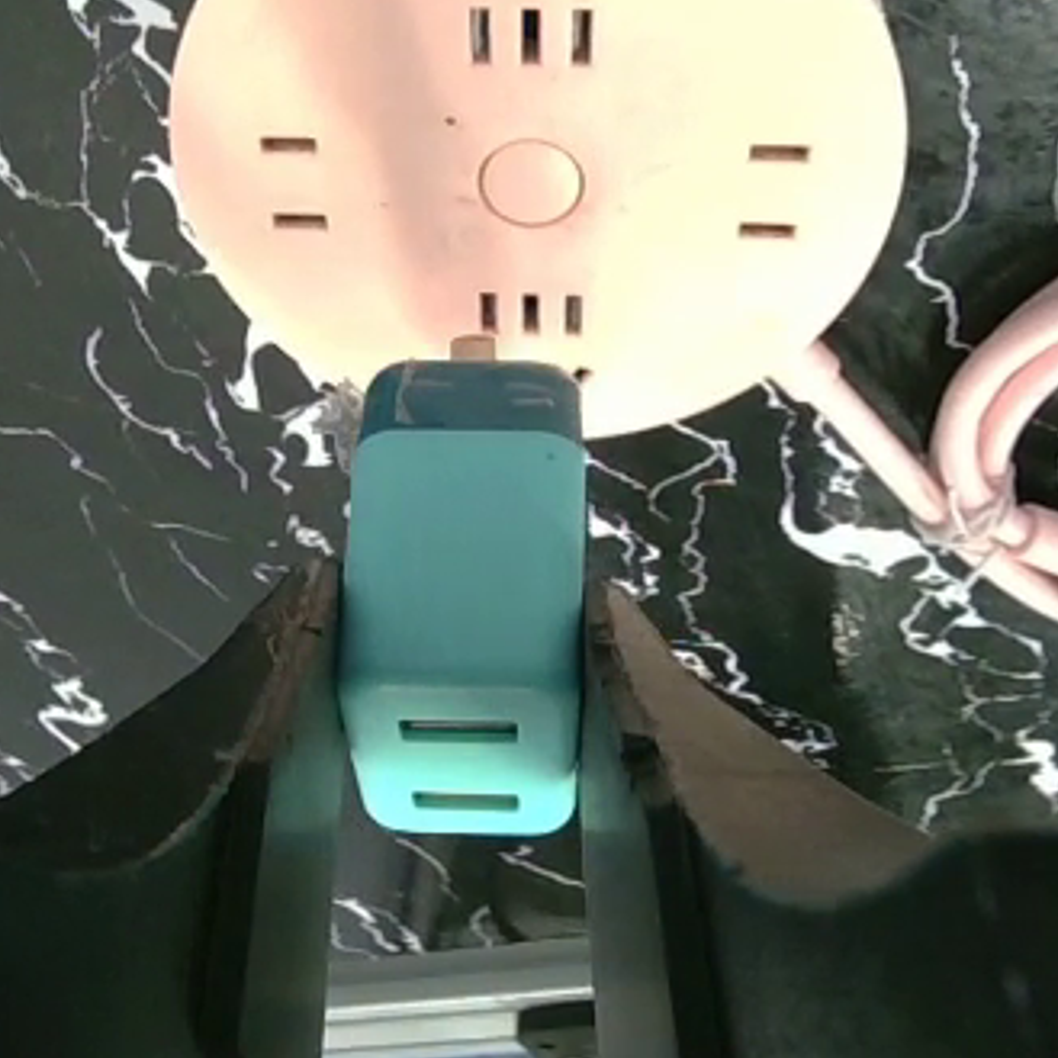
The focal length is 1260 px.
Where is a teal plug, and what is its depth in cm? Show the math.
Position in the image: (467, 471)
Opposite edges: (453, 830), (472, 364)
Apparent size = sqrt((472 - 453)^2 + (830 - 364)^2) = 466 px
Real size ≈ 5.1 cm
Distance from the camera = focal length * real size / apparent size = 1260 * 5.1 / 466 = 13.8 cm
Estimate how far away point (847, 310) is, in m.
0.221
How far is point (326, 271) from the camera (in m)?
0.185
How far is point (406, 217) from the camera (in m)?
0.177
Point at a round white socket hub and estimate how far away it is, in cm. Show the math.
Position in the image: (538, 75)
Opposite edges: (199, 2), (904, 147)
Apparent size = sqrt((904 - 199)^2 + (147 - 2)^2) = 720 px
Real size ≈ 9.2 cm
Distance from the camera = focal length * real size / apparent size = 1260 * 9.2 / 720 = 16.1 cm
